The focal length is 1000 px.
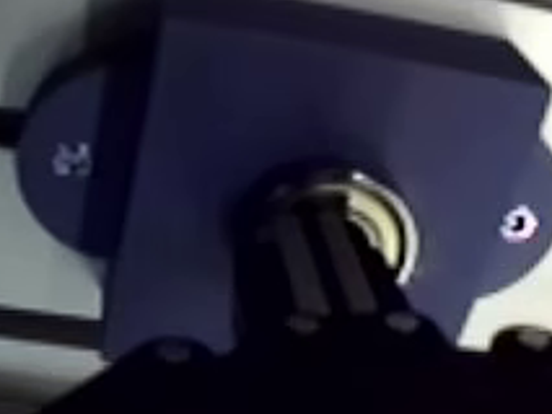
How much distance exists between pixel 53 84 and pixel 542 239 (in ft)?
0.366

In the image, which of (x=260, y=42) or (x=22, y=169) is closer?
(x=260, y=42)

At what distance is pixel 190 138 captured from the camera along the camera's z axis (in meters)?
0.178

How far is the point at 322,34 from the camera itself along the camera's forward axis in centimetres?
17.7

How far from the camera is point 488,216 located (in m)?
0.194

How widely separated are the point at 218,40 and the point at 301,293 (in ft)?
0.157

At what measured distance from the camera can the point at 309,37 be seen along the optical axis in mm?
174

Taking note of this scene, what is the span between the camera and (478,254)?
7.81 inches

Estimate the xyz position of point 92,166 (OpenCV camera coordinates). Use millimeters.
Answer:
(-36, -8, 193)

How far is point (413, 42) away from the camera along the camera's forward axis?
185 millimetres

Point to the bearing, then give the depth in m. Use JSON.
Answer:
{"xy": [384, 218], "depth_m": 0.185}

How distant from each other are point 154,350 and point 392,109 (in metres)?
0.073

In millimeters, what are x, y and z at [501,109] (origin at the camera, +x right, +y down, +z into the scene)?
(43, -18, 183)

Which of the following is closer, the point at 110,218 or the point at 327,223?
the point at 327,223

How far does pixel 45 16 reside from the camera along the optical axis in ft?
0.613

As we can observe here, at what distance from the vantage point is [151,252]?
188mm

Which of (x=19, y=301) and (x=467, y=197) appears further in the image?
(x=19, y=301)
